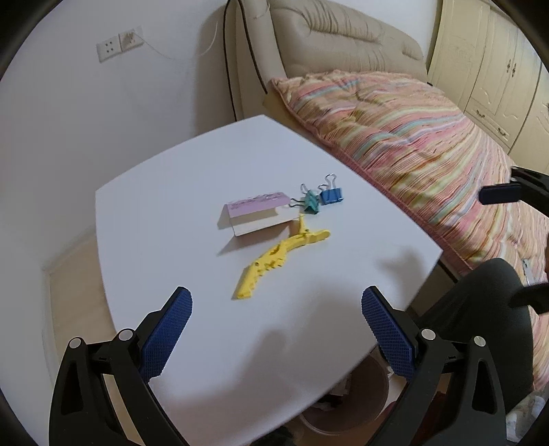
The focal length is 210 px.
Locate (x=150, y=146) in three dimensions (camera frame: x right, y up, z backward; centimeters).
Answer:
(-53.0, 35.8, -71.3)

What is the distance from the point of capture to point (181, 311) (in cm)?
9.4

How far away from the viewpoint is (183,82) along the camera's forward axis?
1.977ft

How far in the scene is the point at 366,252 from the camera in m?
0.203

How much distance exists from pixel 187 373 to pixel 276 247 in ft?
0.453

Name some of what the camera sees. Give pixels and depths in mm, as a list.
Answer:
- white table (172, 223): 217 mm
- bed (429, 165): 407 mm
- card (256, 214): 219 mm
- teal clip (311, 204): 225 mm
- yellow clip (275, 261): 183 mm

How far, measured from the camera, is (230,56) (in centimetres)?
59.0

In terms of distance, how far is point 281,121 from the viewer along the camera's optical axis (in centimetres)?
60.1

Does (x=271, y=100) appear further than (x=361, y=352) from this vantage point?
Yes

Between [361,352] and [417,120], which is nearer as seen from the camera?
[361,352]

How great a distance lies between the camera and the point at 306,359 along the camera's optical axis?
14.5 cm

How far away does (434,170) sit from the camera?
399mm

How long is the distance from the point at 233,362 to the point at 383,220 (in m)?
0.218

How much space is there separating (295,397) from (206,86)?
37.42 inches

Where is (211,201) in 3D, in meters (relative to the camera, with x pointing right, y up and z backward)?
(-0.076, 0.036, -0.237)

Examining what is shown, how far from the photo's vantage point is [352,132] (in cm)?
47.0

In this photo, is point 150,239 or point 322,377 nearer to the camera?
point 322,377
